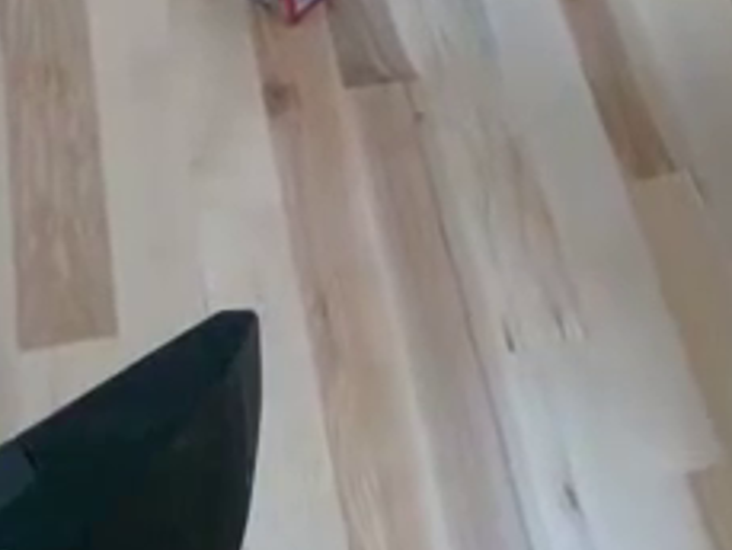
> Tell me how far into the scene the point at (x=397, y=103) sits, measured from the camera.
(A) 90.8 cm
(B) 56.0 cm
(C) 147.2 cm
(B) 56.0 cm
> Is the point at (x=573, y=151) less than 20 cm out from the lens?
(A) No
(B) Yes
(A) No
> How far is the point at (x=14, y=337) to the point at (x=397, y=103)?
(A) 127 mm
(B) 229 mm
(B) 229 mm
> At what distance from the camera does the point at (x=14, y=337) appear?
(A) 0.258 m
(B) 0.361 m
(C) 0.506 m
(C) 0.506 m
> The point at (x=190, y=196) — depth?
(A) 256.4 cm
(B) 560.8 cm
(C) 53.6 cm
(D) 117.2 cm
(C) 53.6 cm
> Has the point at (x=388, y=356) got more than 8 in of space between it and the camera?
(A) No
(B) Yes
(B) Yes
